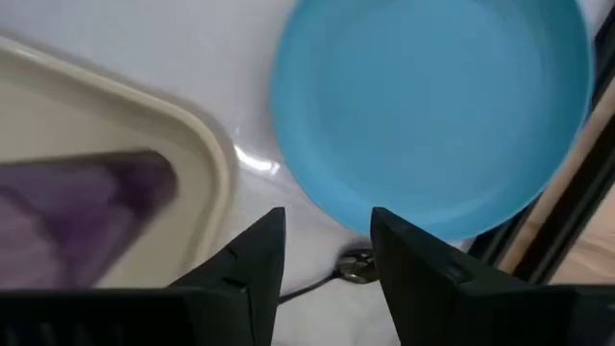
The z-distance from the camera to the plate at (433, 106) is twenty-eight centimetres.
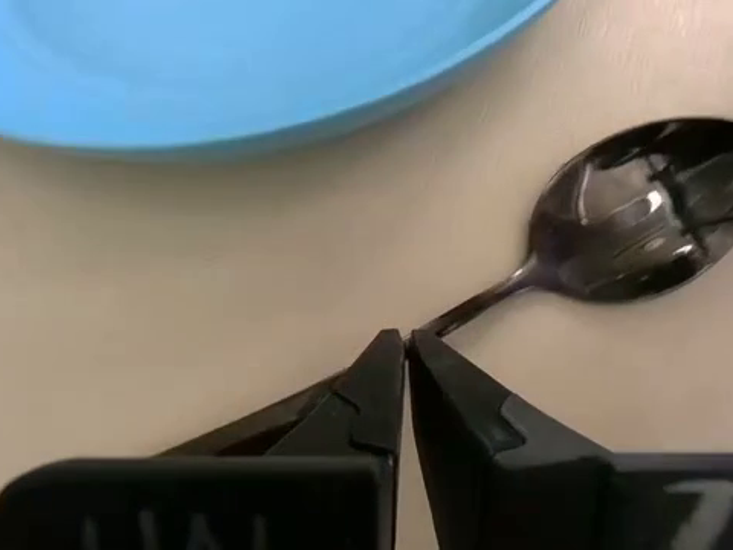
The z-distance from the camera to the dark spoon at (652, 182) is twelve centimetres.
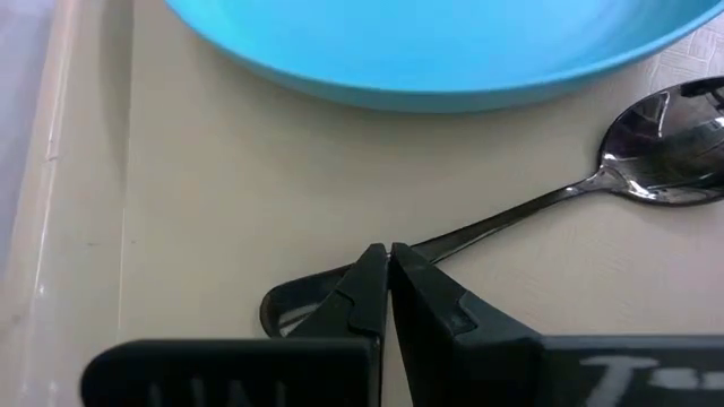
The z-distance from the camera to the spoon at (588, 185) is thirteen centimetres.
